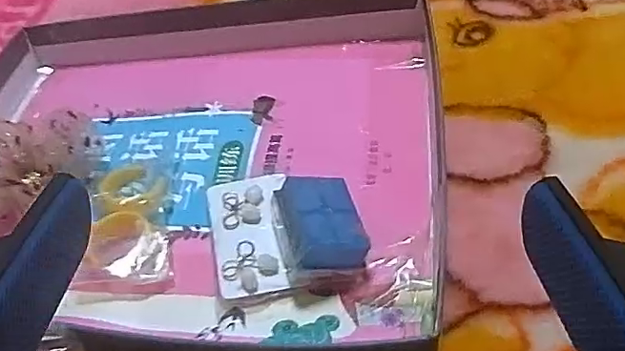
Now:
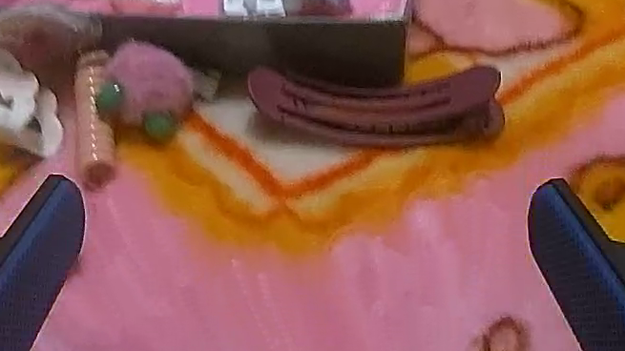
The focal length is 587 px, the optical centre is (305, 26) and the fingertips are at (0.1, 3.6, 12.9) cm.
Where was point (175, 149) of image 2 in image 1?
out of view
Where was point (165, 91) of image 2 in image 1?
out of view
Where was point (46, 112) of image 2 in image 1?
out of view
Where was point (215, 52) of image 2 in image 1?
out of view
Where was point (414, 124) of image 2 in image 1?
out of view
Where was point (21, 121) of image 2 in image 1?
out of view
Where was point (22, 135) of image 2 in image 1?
out of view
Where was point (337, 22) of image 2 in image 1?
[354, 335]
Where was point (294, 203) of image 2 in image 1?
out of view
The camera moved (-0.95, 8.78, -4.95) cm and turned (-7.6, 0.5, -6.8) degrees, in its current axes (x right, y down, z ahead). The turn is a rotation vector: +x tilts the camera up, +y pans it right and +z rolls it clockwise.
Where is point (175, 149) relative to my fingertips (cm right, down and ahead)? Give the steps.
In image 1: out of view, so can't triangulate
Estimated depth ≈ 24.7 cm
Right of the camera ≈ -5.6 cm
Down from the camera ≈ 5.3 cm
From the fingertips = (right, down, depth) - fingertips = (-5.6, 5.3, 24.7) - (0.1, 3.6, 12.9) = (-5.7, 1.7, 11.8) cm
Between the fingers? no
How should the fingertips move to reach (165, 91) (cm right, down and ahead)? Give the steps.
In image 1: out of view, so can't triangulate
Estimated depth ≈ 24.4 cm
Right of the camera = (x - centre x) · depth / focal length = (165 - 305) · 24.4 / 587 = -5.8 cm
Down from the camera = (y - centre y) · depth / focal length = (91 - 26) · 24.4 / 587 = 2.7 cm
From the fingertips = (right, down, depth) - fingertips = (-5.8, 2.7, 24.4) - (0.1, 3.6, 12.9) = (-5.9, -0.9, 11.5) cm
Between the fingers? no
